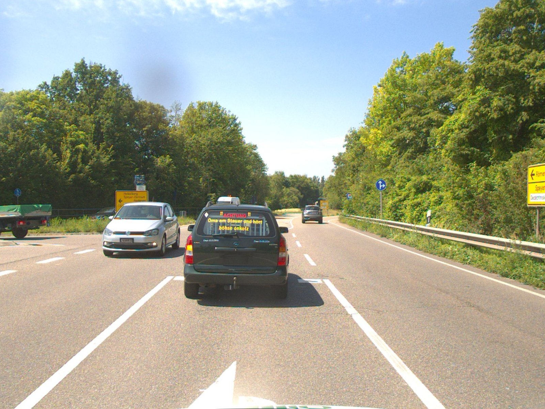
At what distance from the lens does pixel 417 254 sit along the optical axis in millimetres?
16812

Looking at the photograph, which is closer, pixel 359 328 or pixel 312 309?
pixel 359 328

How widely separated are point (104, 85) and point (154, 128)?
26.9 feet

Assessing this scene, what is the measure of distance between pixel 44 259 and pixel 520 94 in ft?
60.7

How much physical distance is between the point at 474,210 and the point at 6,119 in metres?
36.5

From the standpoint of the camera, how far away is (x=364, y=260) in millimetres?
14794

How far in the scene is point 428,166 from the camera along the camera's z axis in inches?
1326

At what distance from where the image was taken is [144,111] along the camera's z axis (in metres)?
64.8

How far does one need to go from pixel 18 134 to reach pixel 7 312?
40.0m

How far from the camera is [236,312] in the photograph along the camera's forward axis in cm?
760

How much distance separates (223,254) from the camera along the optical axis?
8004 millimetres

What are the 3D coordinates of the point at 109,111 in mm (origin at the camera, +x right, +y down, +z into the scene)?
(-16020, -8667, 53618)

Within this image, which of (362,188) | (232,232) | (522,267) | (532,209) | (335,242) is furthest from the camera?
(362,188)

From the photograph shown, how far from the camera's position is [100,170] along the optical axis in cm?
4976

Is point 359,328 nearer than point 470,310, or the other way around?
point 359,328

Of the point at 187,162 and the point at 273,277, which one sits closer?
the point at 273,277

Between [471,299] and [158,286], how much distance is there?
5284mm

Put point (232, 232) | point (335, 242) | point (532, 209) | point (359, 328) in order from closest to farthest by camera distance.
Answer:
point (359, 328)
point (232, 232)
point (532, 209)
point (335, 242)

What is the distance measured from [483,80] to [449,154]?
12.0ft

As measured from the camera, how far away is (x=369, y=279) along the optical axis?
37.0 ft

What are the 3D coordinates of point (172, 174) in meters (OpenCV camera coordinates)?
(-11.28, -3.21, 62.04)

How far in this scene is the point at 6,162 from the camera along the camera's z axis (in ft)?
135

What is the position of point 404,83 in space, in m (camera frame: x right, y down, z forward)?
(9.31, -8.13, 39.05)
